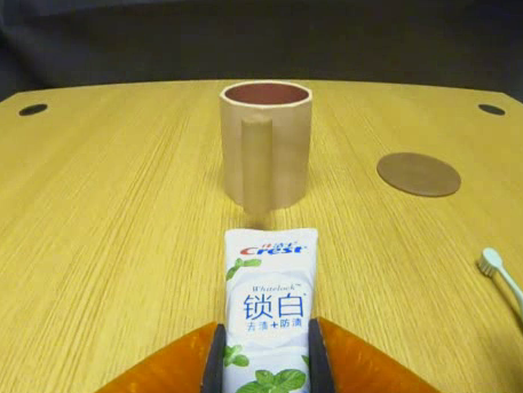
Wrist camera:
Prompt: In the picture, is moving to the round brown coaster near <422, 175> from the centre a move towards or away from the right edge?
Response: Towards.

Prompt: If a robot that mixes up left and right were told to grab the one on the left in this view, which of the beige cup near <250, 181> or the toothbrush near <488, 265> would it grab?
Response: The toothbrush.

Prompt: After rotating this photo by 360 degrees, is the beige cup near <250, 181> to the right or left of the toothbrush near <488, 265>?
Response: Left.

